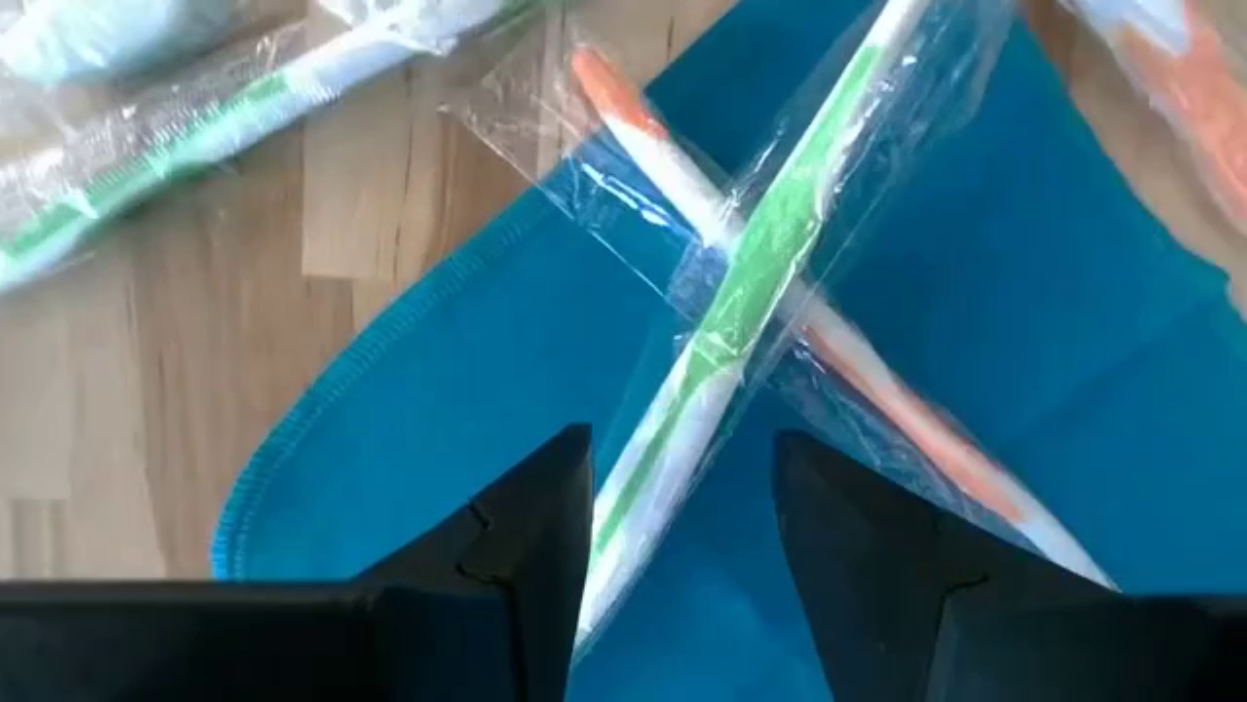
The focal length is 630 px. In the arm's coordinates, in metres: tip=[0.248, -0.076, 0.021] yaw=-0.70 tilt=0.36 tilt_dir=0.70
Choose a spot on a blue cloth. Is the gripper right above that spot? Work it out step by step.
Blue cloth: at (1020, 289)
Going straight down, the gripper lands at: (681, 461)
Error right in the picture: about 0.068 m
Error up in the picture: about 0.032 m
Picture right, in the arm's axes = (cos(yaw), sin(yaw)) = (cos(-0.70), sin(-0.70)) = (0.765, -0.644)
Picture up, in the arm's axes = (-sin(yaw), cos(yaw)) = (0.644, 0.765)
Move = error right * picture right + error up * picture up = 0.068 * (0.765, -0.644) + 0.032 * (0.644, 0.765) = (0.073, -0.019) m
Goal = tip + move = (0.248, -0.076) + (0.073, -0.019) = (0.321, -0.095) m
Length of the move = sqrt(0.073^2 + (-0.019)^2) = 0.075 m
Lined up (within 0.02 m)? 0.075 >= 0.02, so no
